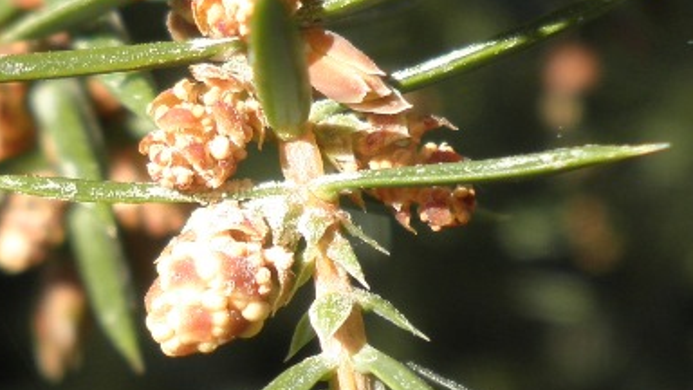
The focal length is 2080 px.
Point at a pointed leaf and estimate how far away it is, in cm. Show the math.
Position in the image: (488, 167)
Opposite edges: (314, 188), (665, 148)
Apparent span = √((665 - 314)² + (188 - 148)²) = 353 px
Real span ≈ 1.1 cm
Depth = focal length · real span / apparent span = 2080 · 1.1 / 353 = 6.5 cm
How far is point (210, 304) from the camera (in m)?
0.070
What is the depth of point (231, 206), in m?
0.072
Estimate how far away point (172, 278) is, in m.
0.071
